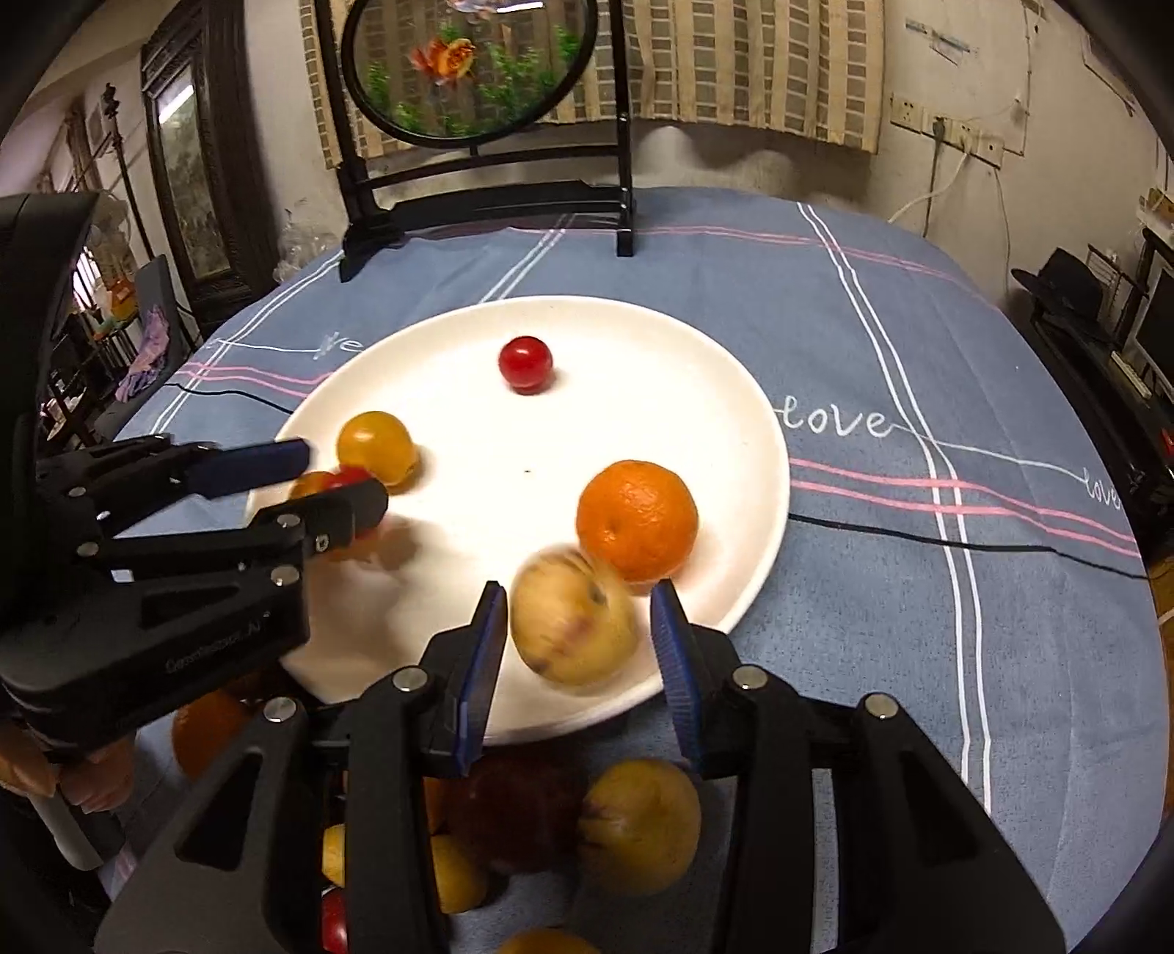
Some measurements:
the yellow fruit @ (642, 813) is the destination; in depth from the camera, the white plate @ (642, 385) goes closer
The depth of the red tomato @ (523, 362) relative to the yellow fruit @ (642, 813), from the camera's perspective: farther.
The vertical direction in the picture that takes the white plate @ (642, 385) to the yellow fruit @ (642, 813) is down.
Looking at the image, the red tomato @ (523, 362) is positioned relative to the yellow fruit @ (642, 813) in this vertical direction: up.
